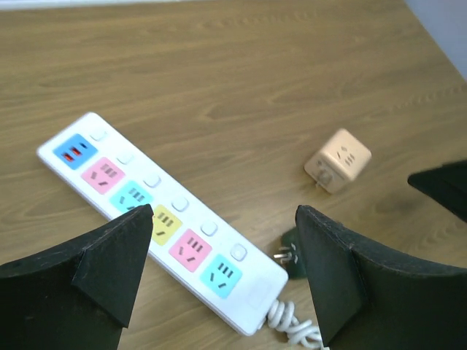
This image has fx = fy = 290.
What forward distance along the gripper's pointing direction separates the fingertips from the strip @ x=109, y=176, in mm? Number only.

116

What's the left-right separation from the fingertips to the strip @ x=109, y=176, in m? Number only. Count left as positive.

+0.131

